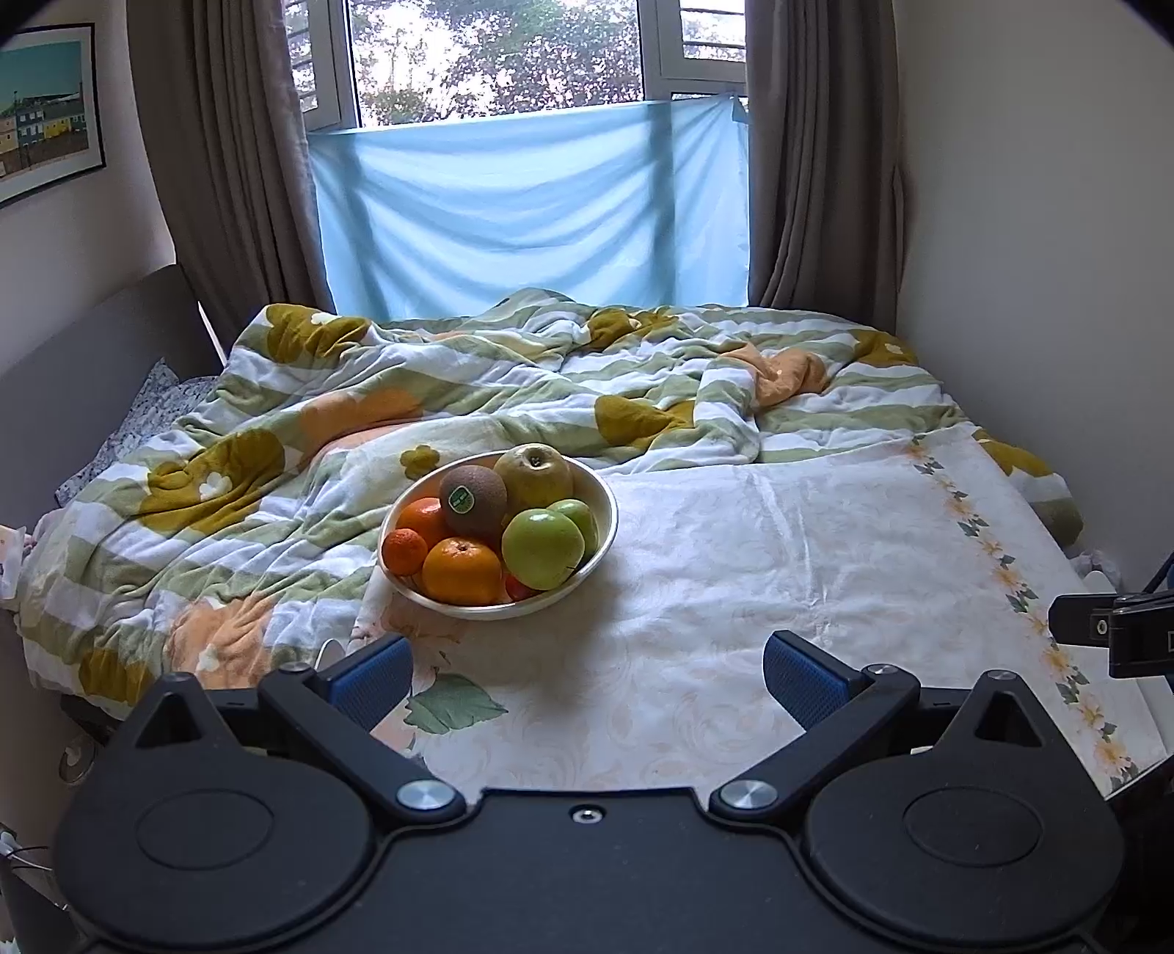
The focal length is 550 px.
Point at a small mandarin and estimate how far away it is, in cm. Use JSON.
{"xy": [403, 551], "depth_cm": 38.7}
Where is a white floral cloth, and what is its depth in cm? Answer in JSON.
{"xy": [807, 573], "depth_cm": 41.4}
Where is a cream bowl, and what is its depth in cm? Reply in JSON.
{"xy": [603, 507], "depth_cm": 45.1}
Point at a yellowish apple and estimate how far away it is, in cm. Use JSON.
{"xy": [534, 474], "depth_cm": 43.9}
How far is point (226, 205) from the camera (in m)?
1.095
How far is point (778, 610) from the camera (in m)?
0.389
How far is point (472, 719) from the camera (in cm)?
33.7
